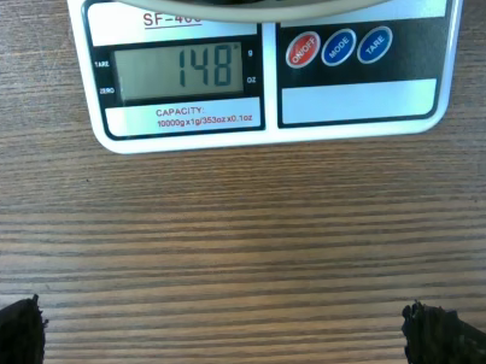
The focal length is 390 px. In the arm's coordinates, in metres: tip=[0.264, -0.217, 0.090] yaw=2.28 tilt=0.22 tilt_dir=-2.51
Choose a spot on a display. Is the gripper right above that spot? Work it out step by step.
Display: pixel (182, 70)
Going straight down, the gripper lands at: (228, 206)
Offset right in the image ~ -0.019 m
Offset up in the image ~ 0.064 m
Image right, in the arm's axes = (cos(yaw), sin(yaw)) = (cos(2.28), sin(2.28)) = (-0.651, 0.759)
Image up, in the arm's axes = (-sin(yaw), cos(yaw)) = (-0.759, -0.651)
Move = offset right * image right + offset up * image up = -0.019 * (-0.651, 0.759) + 0.064 * (-0.759, -0.651) = (-0.036, -0.056) m
Target = tip + move = (0.264, -0.217) + (-0.036, -0.056) = (0.228, -0.273) m
Length of the move = sqrt((-0.036)**2 + (-0.056)**2) = 0.067 m
Lined up (within 0.02 m)? 0.067 >= 0.02, so no
